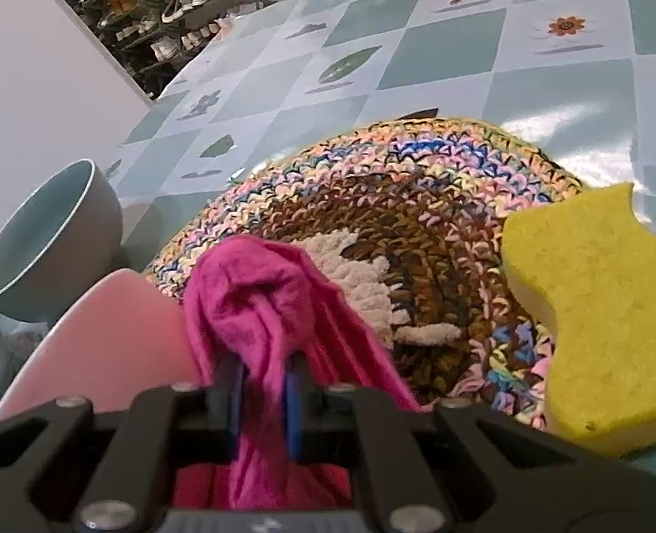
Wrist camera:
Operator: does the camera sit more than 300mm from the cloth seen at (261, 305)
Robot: no
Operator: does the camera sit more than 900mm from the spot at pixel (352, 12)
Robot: no
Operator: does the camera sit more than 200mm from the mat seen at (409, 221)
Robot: yes
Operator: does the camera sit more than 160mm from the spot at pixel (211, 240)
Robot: yes
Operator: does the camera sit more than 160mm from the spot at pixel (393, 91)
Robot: yes
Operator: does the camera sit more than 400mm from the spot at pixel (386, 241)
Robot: no
